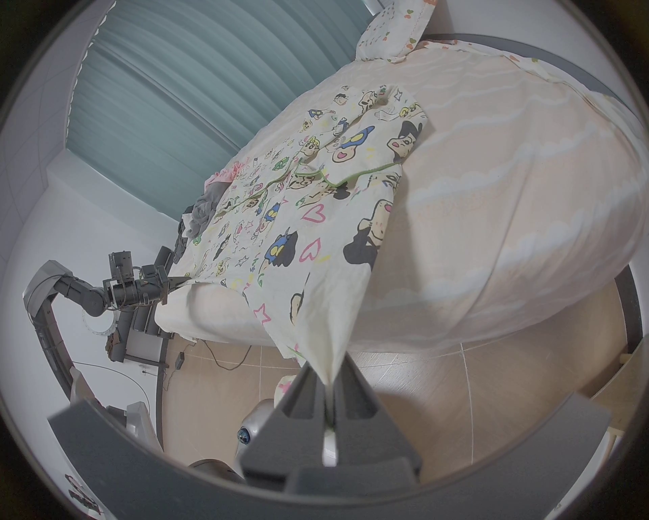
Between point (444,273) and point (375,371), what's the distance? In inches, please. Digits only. 19.3
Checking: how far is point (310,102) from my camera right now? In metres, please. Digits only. 0.596
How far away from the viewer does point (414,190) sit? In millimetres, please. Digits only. 136
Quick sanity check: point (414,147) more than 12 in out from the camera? no
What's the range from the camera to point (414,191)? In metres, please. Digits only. 0.136
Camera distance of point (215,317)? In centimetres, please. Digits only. 29.0
